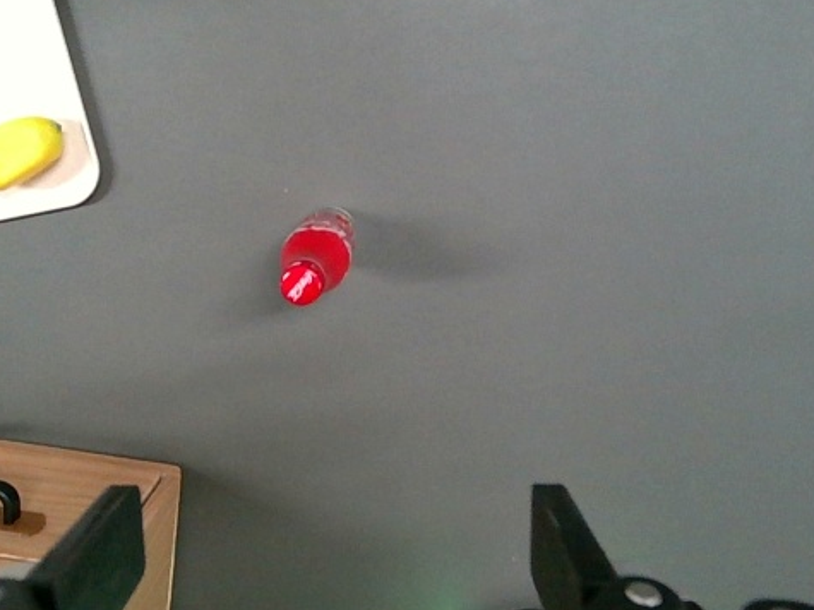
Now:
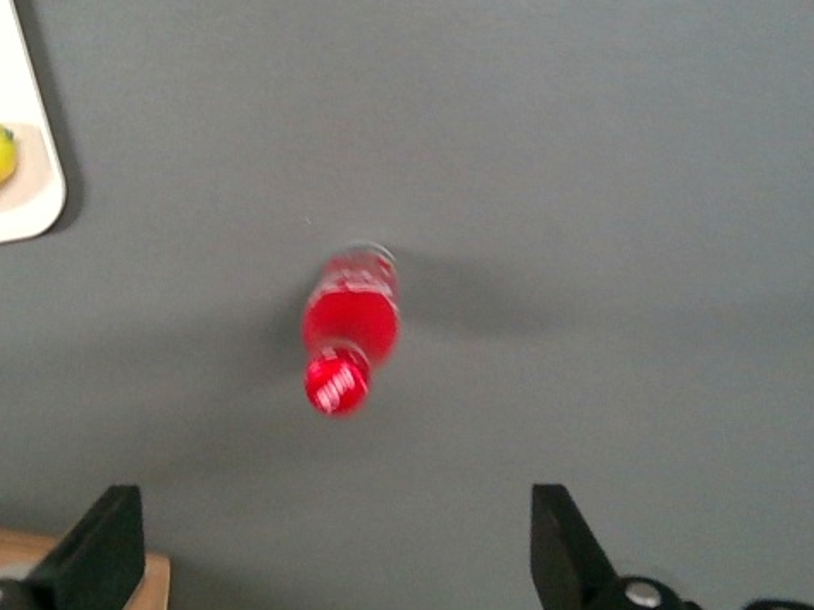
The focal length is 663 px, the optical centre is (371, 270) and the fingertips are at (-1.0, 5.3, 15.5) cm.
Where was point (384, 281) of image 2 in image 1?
[341, 230]
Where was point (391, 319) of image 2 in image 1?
[343, 254]
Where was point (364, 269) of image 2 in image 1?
[326, 221]
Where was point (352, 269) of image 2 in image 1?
[318, 223]
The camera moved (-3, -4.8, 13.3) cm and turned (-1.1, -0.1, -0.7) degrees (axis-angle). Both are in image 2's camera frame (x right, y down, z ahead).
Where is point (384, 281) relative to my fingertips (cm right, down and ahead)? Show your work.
In image 1: (341, 230)
Lens distortion: small
Corrected for the turn = (341, 230) rotated by (1.1, 0.1, 0.7) degrees = (343, 217)
Disparity in y = 217 - 281 = -64 px
Pixels from centre = 217 - 270 = -53 px
Depth = (focal length * move down - pixels from centre * move ahead) / disparity = (663 * (-4.8) - (-53) * 13.3) / (-64) = (-3182.4 - (-704.9)) / (-64) = -2477.5 / (-64) = 38.7 cm
Right of the camera = (x - centre x) * depth / focal length = (384 - 371) * 38.7 / 663 = 0.8 cm
Down from the camera = (y - centre y) * depth / focal length = (281 - 270) * 38.7 / 663 = 0.6 cm
From the fingertips = (right, down, depth) - fingertips = (0.8, 0.6, 38.7) - (-1.0, 5.3, 15.5) = (1.8, -4.7, 23.2) cm
Would the fingertips close on that exact spot? no
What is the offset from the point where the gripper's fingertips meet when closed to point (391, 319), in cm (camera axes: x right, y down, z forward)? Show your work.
In image 1: (343, 254)
Lens distortion: small
Corrected for the turn = (343, 254) rotated by (1.1, 0.1, 0.7) degrees = (344, 241)
Disparity in y = 241 - 319 = -78 px
Pixels from centre = 241 - 270 = -29 px
Depth = (focal length * move down - pixels from centre * move ahead) / disparity = (663 * (-4.8) - (-29) * 13.3) / (-78) = (-3182.4 - (-385.7)) / (-78) = -2796.7 / (-78) = 35.9 cm
Right of the camera = (x - centre x) * depth / focal length = (391 - 371) * 35.9 / 663 = 1.1 cm
Down from the camera = (y - centre y) * depth / focal length = (319 - 270) * 35.9 / 663 = 2.7 cm
From the fingertips = (right, down, depth) - fingertips = (1.1, 2.7, 35.9) - (-1.0, 5.3, 15.5) = (2.1, -2.6, 20.4) cm
Would the fingertips close on that exact spot? no
